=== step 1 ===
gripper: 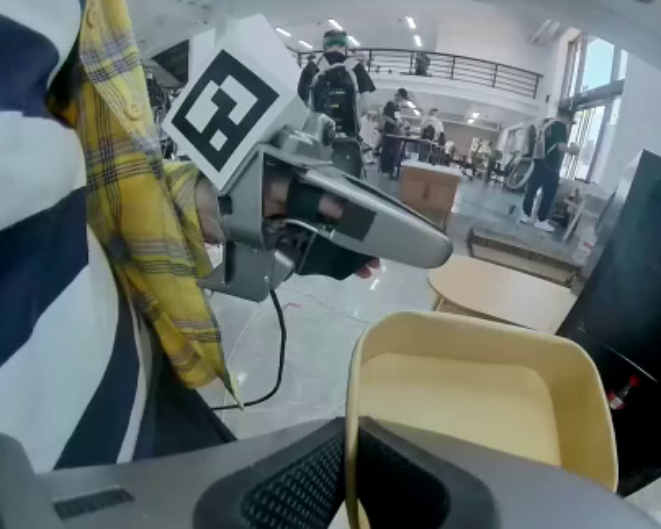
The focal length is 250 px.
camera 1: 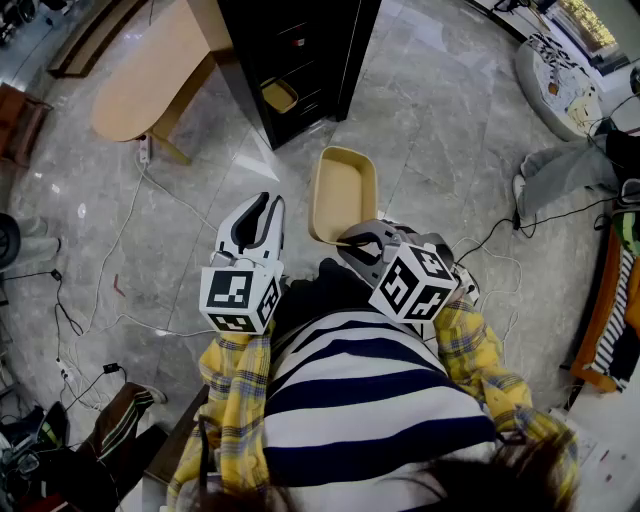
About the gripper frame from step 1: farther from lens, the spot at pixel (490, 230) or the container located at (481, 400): spot at pixel (490, 230)
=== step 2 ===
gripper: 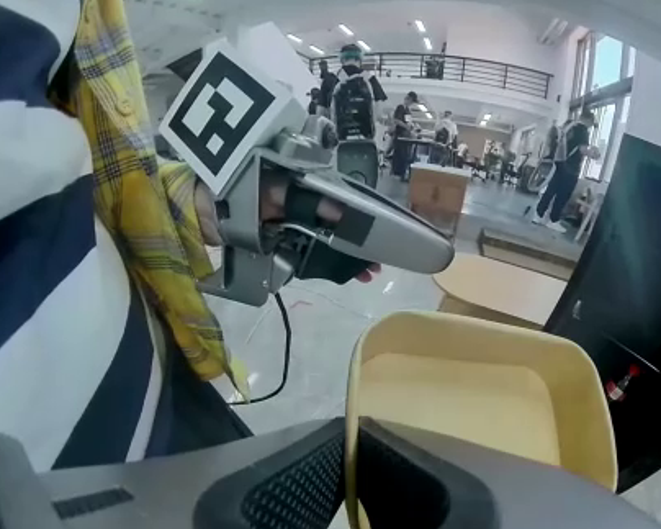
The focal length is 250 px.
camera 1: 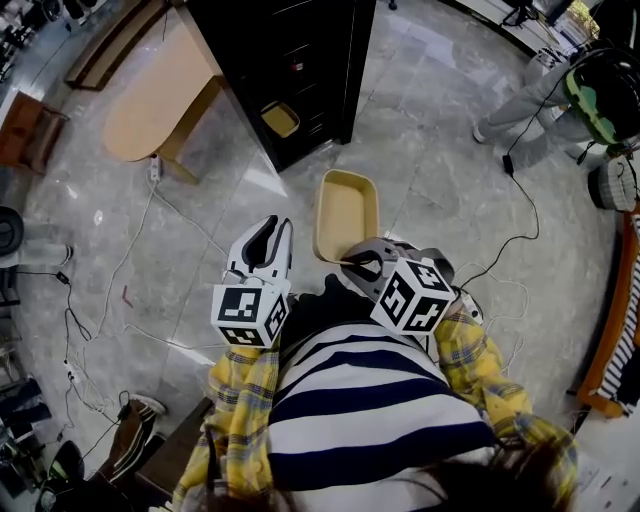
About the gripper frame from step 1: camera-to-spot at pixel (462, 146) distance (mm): 3079
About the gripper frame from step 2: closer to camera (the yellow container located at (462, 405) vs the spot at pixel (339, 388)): yellow container located at (462, 405)
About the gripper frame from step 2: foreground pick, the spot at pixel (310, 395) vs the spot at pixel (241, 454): spot at pixel (241, 454)
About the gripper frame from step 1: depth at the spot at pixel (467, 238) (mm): 1961
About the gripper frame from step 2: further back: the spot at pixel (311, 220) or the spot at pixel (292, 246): spot at pixel (292, 246)
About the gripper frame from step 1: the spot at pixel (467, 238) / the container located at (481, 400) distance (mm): 2153
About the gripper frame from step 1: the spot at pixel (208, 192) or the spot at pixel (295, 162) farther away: spot at pixel (208, 192)
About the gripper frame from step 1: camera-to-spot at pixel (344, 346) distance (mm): 1023
